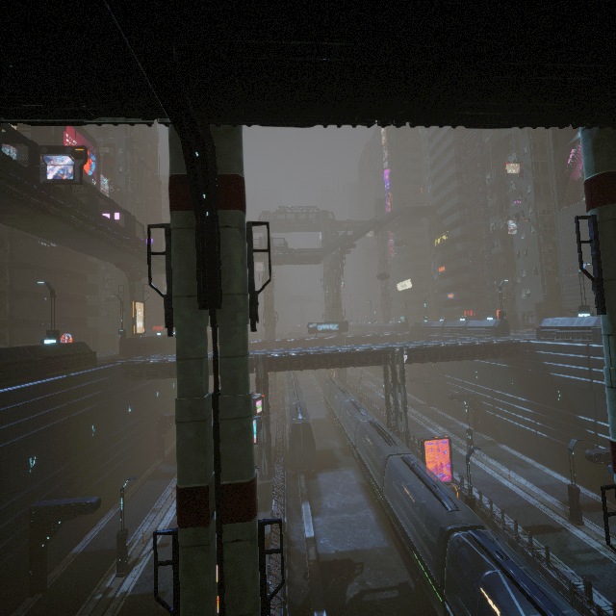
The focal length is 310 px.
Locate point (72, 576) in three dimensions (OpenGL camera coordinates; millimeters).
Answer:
(-14374, -16373, -18812)

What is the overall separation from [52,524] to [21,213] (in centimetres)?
1986

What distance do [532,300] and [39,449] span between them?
57.1 meters

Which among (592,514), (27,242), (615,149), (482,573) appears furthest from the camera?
(27,242)

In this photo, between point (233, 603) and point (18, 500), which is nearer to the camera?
point (233, 603)

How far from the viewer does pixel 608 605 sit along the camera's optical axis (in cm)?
1405

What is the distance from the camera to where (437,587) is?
1467 centimetres

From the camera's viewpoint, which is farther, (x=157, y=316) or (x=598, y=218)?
(x=157, y=316)

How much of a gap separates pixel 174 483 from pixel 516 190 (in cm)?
5940

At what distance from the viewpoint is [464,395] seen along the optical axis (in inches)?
1533

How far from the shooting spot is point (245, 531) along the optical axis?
8727 millimetres

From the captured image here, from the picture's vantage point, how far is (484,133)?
5422 centimetres

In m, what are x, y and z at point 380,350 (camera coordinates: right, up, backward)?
(7.14, -4.21, -30.27)

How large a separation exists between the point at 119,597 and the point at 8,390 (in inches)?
511

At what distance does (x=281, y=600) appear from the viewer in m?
16.1

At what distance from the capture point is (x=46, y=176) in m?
19.8

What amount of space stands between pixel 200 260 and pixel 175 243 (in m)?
0.95

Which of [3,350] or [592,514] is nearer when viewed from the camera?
[3,350]

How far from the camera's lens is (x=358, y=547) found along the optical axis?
21562mm

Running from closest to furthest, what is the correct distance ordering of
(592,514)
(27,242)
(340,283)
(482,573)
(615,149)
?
1. (615,149)
2. (482,573)
3. (592,514)
4. (27,242)
5. (340,283)

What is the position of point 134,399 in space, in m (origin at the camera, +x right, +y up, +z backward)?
(-17.46, -9.24, -30.95)

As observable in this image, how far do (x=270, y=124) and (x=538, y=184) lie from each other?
51761 mm

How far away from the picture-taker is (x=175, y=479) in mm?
30359
